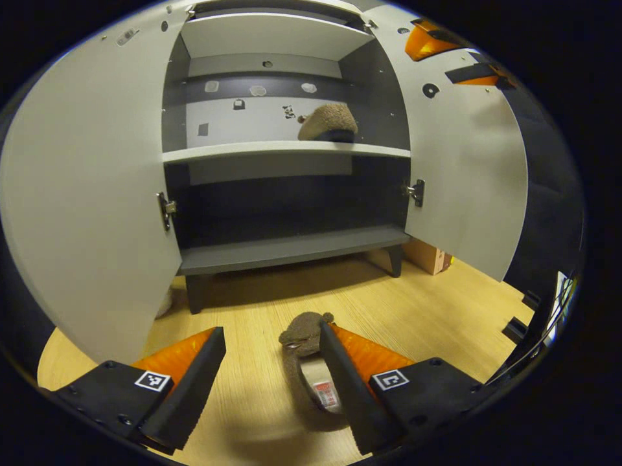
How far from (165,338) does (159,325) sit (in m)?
0.043

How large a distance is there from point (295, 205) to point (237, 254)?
1.022 feet

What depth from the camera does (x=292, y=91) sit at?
0.545m

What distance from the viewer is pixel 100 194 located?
3.92 inches

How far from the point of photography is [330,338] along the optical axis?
12.5 centimetres

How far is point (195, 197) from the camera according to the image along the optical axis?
490mm

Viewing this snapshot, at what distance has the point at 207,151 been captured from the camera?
0.826ft

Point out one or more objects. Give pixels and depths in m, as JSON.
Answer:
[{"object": "dark bottom shelf", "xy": [292, 249], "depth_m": 0.364}, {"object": "shoe cabinet", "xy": [279, 150], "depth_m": 0.294}, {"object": "cardboard box", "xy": [428, 255], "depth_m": 0.489}]

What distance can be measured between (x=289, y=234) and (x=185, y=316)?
0.291 metres

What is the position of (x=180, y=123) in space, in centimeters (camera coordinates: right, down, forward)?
(-31.4, -32.6, 38.2)

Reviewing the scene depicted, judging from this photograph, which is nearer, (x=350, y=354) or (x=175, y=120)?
(x=350, y=354)

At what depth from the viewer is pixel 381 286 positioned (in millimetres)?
455

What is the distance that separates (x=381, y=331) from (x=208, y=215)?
1.726ft

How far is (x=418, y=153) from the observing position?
1.182ft

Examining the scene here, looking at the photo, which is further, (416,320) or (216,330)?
(416,320)

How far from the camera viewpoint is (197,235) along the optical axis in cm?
40.8

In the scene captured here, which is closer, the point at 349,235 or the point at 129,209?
the point at 129,209

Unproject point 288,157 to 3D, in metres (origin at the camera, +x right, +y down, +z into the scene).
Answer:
(-0.056, -0.244, 0.554)
